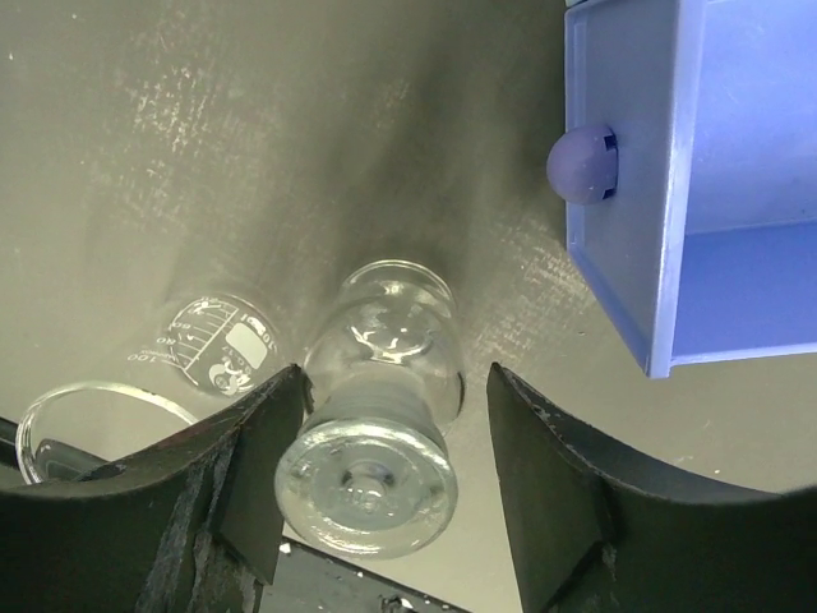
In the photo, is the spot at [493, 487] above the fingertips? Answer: no
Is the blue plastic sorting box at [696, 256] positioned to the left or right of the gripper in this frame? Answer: right
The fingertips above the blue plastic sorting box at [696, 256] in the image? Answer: no
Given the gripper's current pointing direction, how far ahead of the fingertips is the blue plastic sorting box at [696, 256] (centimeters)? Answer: 3
